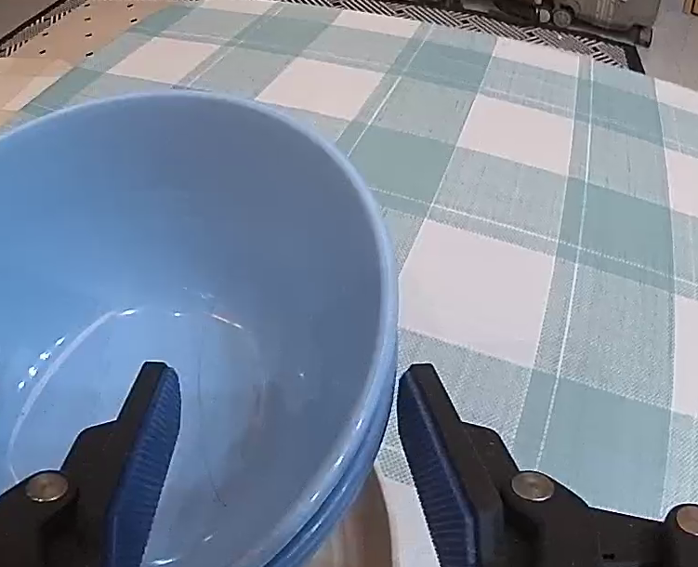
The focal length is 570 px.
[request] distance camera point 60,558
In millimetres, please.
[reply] 65 mm
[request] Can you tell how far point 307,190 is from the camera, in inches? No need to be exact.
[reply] 7 in
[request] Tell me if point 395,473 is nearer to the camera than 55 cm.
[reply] yes
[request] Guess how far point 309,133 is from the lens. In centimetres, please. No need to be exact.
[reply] 16 cm
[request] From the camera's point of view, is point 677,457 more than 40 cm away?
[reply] no
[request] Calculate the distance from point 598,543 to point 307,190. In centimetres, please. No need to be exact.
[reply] 13 cm
